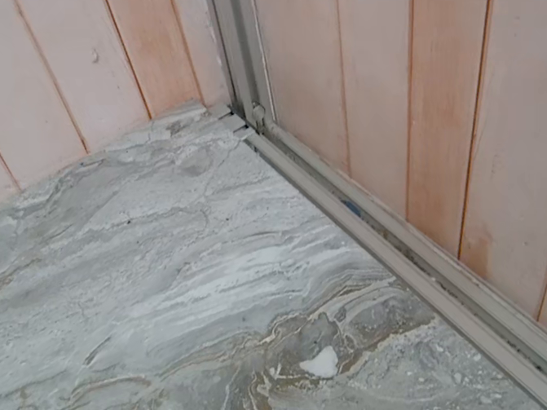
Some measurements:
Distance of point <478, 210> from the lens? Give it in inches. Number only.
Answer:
14.4
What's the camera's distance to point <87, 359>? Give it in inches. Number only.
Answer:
13.2
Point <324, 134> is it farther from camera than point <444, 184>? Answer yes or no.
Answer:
Yes.
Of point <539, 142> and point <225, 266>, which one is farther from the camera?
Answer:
point <225, 266>
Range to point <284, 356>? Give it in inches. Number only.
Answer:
12.2
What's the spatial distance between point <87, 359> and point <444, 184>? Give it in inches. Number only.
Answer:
10.3
